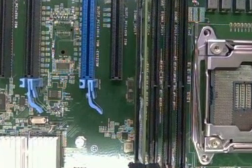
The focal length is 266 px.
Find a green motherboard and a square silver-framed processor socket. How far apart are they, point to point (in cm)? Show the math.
Green motherboard: pixel (60, 23), depth ≈ 19.9 cm
Square silver-framed processor socket: pixel (246, 91), depth ≈ 20.1 cm
Difference across the image ≈ 15.1 cm
Depth difference = 20.1 - 19.9 = 0.2 cm
Distance = √(difference across the image² + depth difference²) = √(15.1² + 0.2²) = 15.1 cm
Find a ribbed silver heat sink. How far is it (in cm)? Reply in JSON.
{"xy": [25, 164], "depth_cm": 18.9}
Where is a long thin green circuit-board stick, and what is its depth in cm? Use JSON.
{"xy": [144, 71], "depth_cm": 19.8}
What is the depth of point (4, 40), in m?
0.19
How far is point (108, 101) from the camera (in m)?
0.20
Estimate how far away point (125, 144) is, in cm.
20.0
